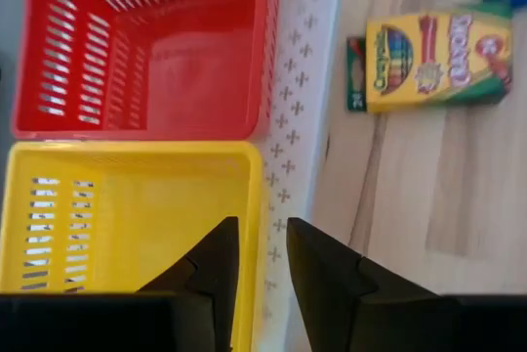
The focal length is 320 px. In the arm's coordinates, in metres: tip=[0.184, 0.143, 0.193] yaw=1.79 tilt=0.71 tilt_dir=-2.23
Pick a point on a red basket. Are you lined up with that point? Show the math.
Red basket: pixel (145, 68)
Spot straight below the gripper: (355, 234)
Gap right in the picture ≈ -0.129 m
Gap up in the picture ≈ 0.130 m
Picture right, in the arm's axes = (cos(yaw), sin(yaw)) = (cos(1.79), sin(1.79)) = (-0.217, 0.976)
Picture up, in the arm's axes = (-sin(yaw), cos(yaw)) = (-0.976, -0.217)
Move = gap right · picture right + gap up · picture up = -0.129 · (-0.217, 0.976) + 0.130 · (-0.976, -0.217) = (-0.099, -0.154) m
New position = tip + move = (0.184, 0.143) + (-0.099, -0.154) = (0.085, -0.011) m
Length of the move = √((-0.099)² + (-0.154)²) = 0.183 m
Lined up (within 0.02 m)? 0.183 ≥ 0.02, so no
